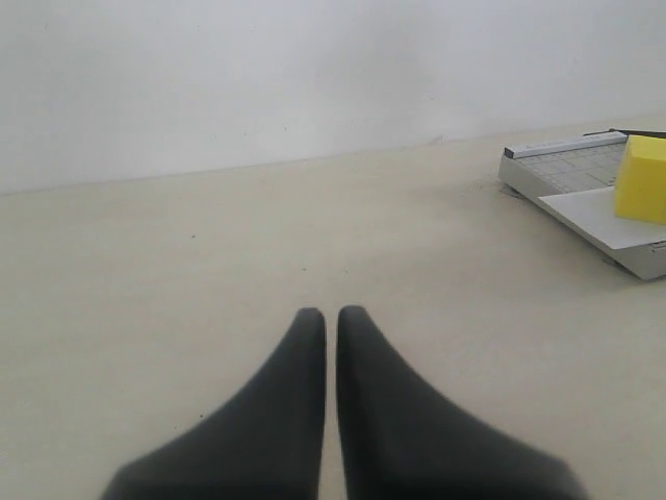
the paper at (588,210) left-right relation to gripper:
right
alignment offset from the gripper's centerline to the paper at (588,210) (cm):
25.6 right, 8.4 down
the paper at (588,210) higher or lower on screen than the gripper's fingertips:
higher
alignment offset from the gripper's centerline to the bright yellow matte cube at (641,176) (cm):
28.6 right, 4.5 down
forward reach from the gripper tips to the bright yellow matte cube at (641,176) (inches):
13.0
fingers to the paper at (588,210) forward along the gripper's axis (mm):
351
